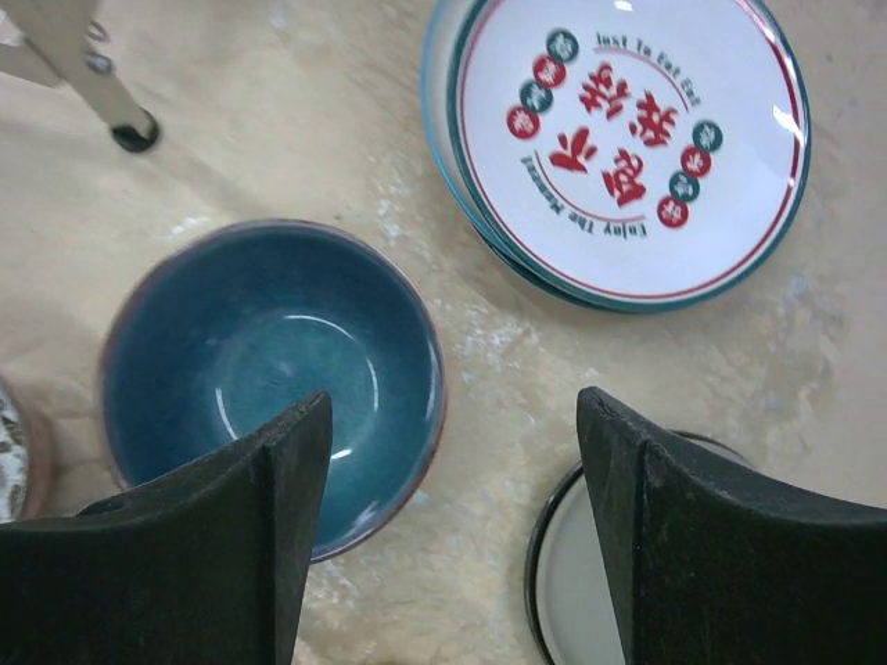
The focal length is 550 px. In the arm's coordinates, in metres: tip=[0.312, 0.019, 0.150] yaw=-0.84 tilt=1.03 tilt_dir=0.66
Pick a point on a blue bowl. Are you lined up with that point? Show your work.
Blue bowl: at (272, 312)
Where the gripper would land, going straight down: (430, 403)
Offset right in the picture ≈ -0.077 m
Offset up in the picture ≈ 0.046 m
Picture right, in the arm's axes = (cos(yaw), sin(yaw)) = (cos(-0.84), sin(-0.84)) = (0.667, -0.745)
Picture up, in the arm's axes = (-sin(yaw), cos(yaw)) = (0.745, 0.667)
Move = offset right · picture right + offset up · picture up = -0.077 · (0.667, -0.745) + 0.046 · (0.745, 0.667) = (-0.017, 0.088) m
Target = tip + move = (0.312, 0.019) + (-0.017, 0.088) = (0.295, 0.107) m
Length of the move = √((-0.017)² + 0.088²) = 0.090 m
Lined up (within 0.02 m)? 0.090 ≥ 0.02, so no
